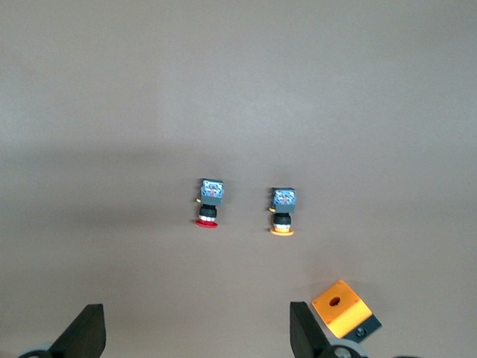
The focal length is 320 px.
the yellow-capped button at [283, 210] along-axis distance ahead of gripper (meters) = 0.35
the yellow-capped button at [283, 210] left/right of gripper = right
